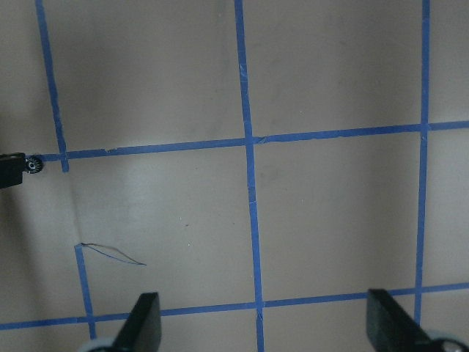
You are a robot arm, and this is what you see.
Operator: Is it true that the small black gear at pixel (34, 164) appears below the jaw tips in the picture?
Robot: no
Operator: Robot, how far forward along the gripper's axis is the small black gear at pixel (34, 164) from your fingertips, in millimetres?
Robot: 283mm
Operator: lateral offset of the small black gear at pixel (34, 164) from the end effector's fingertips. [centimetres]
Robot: 27.5cm to the left
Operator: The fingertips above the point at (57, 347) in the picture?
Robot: yes
